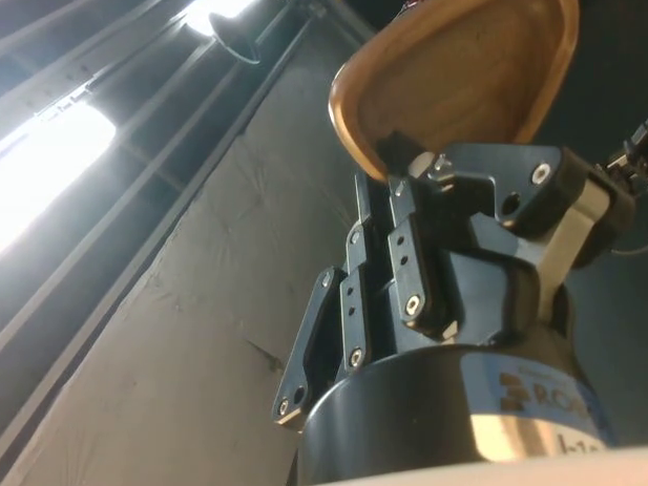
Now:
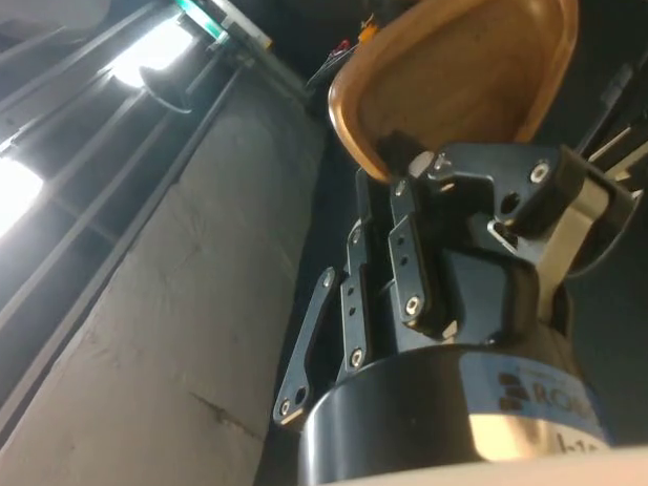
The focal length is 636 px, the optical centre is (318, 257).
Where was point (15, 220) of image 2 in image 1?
[87, 165]
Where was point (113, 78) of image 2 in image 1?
[185, 26]
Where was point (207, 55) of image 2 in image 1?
[279, 3]
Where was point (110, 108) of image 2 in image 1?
[181, 57]
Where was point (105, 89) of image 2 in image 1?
[177, 37]
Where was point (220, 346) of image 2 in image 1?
[276, 298]
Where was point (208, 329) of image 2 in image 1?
[266, 280]
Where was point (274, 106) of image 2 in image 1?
[343, 58]
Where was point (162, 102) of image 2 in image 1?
[231, 52]
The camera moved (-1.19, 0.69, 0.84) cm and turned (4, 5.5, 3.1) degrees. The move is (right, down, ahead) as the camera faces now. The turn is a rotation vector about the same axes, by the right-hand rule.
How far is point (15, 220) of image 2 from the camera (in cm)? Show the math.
Match in image 1: (87, 165)
Lens distortion: small
Corrected for the turn = (87, 165) rotated by (-4, -5.5, -3.1) degrees = (13, 222)
Shift in x = 13 - 15 = -2 px, too small to triangulate
Depth by eye ≈ 208.7 cm
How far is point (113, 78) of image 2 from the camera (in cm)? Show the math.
Match in image 1: (185, 26)
Lens distortion: small
Corrected for the turn = (185, 26) rotated by (-4, -5.5, -3.1) degrees = (112, 79)
Shift in x = 112 - 113 = -1 px, too small to triangulate
Depth by eye ≈ 300.5 cm
